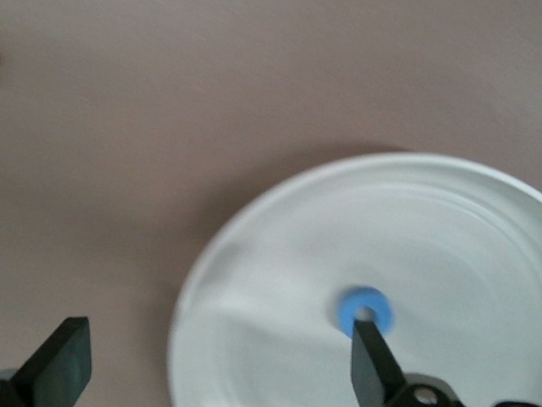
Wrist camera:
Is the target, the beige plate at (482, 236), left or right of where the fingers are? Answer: right
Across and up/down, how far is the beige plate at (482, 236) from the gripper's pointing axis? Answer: right 11.3 centimeters / up 2.5 centimeters
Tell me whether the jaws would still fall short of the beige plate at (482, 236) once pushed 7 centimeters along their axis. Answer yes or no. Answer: no
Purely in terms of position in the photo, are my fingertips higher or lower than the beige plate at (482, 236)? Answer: lower
